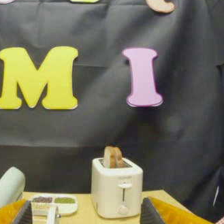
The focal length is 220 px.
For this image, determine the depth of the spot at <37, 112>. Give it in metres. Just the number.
0.844
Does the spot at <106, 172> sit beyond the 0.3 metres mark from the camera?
Yes.
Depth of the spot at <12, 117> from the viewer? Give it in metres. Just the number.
0.820
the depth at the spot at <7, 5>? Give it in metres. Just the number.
0.833
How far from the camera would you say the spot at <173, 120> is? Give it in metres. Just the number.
0.951
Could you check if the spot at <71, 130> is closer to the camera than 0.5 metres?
No.
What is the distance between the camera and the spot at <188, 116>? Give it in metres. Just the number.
0.953
